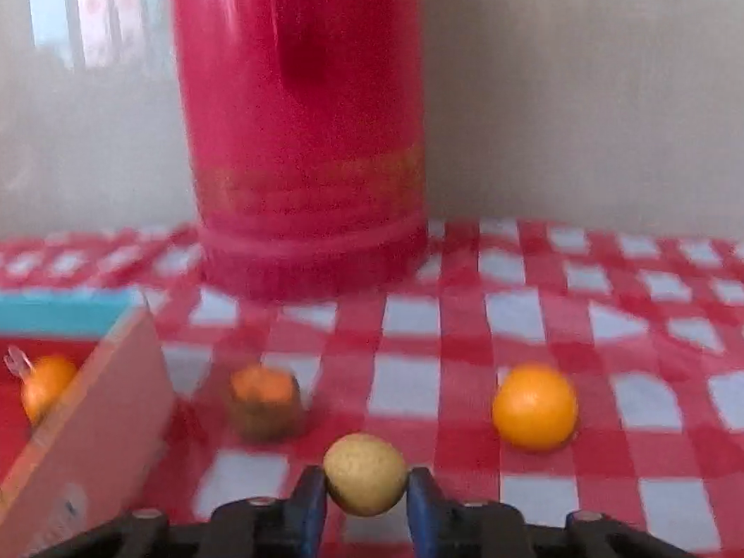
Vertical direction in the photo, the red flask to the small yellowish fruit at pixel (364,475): down.
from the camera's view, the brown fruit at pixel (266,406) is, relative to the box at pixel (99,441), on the right.
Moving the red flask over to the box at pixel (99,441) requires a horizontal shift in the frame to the left.
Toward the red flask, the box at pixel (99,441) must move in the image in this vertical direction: up.
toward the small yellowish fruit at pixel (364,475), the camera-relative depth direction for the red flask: closer
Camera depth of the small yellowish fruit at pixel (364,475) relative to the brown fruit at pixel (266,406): closer.
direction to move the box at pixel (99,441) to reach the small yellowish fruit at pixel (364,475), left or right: right
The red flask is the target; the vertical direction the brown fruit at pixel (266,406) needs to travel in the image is up.
